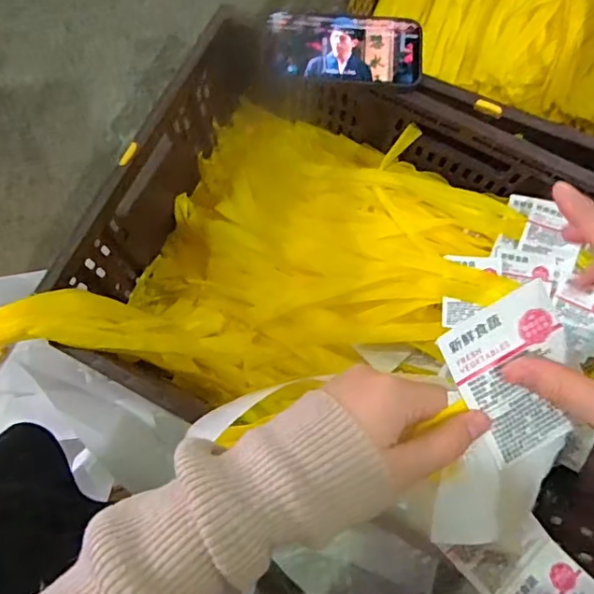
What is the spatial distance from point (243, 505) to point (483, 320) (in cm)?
13.9

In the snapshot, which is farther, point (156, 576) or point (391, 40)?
point (391, 40)

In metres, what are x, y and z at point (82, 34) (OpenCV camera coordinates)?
(-0.331, -0.406, 0.878)

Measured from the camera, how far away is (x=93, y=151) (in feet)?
2.727

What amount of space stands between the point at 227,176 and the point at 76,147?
268 millimetres

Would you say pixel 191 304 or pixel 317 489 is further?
pixel 191 304

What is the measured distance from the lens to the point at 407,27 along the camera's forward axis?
0.591m

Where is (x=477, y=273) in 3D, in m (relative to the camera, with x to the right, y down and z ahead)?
(0.191, -0.025, 0.596)

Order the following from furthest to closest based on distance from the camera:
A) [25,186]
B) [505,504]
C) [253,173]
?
[25,186] → [253,173] → [505,504]

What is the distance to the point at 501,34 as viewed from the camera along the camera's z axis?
809 mm

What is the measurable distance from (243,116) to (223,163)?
0.226 feet

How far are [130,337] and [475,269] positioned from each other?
360 millimetres

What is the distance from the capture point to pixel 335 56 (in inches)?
22.76

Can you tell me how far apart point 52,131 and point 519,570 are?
0.807m

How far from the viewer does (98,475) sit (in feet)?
1.960

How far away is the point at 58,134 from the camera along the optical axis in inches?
32.88

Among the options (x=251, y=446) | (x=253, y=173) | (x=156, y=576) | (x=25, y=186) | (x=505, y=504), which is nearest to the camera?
(x=156, y=576)

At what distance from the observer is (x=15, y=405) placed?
2.189 ft

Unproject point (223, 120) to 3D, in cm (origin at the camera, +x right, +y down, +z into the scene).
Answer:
(-9.6, -23.0, 74.2)

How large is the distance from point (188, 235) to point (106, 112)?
0.877 feet

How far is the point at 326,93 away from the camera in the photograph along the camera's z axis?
646 mm

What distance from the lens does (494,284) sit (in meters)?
0.588
